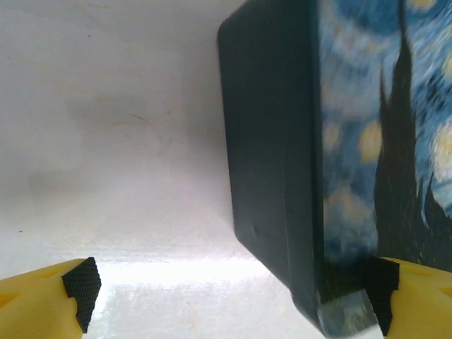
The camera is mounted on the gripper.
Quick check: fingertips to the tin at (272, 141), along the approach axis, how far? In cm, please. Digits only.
2.3
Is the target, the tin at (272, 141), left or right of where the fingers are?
right
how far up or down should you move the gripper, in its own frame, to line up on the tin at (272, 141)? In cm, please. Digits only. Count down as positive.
-3.8
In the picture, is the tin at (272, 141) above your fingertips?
yes
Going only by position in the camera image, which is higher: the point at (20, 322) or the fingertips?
the fingertips
